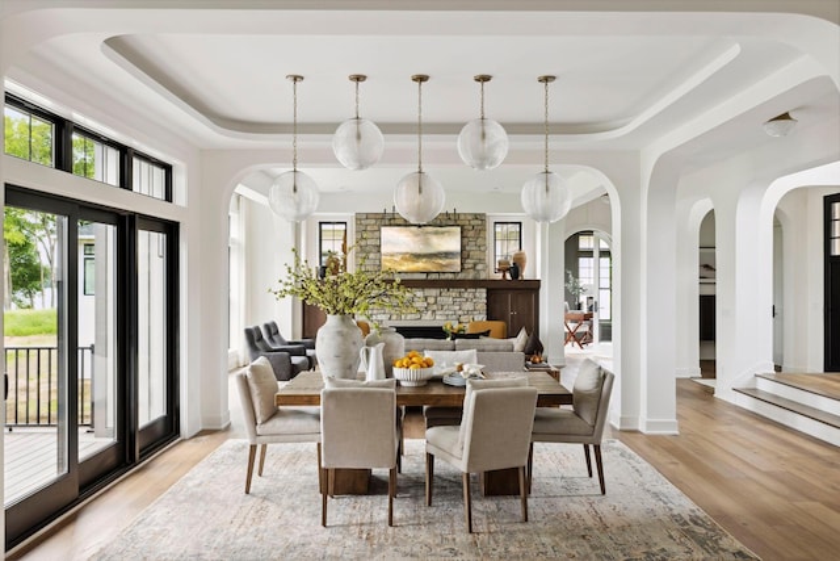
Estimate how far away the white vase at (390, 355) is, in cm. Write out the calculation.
Endpoints: (367, 335), (392, 376)
True size: about 33.9 cm
Size in pixels = sqrt((392 - 367)^2 + (376 - 335)^2) = 48 px
Focal length: about 630 px
Distance from the camera = focal length * true size / size in pixels = 630 * 33.9 / 48 = 444.9 cm
